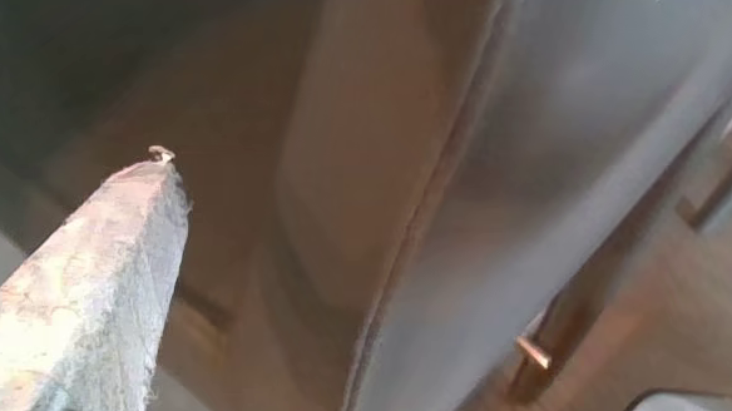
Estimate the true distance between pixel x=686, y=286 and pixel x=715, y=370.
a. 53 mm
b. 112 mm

b

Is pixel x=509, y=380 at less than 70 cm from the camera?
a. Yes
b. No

b

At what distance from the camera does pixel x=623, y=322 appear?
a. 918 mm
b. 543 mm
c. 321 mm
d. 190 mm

a

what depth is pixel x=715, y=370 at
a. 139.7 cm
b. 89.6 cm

b

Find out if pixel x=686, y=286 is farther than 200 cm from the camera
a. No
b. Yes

a

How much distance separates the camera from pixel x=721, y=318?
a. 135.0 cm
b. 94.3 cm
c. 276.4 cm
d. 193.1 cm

b

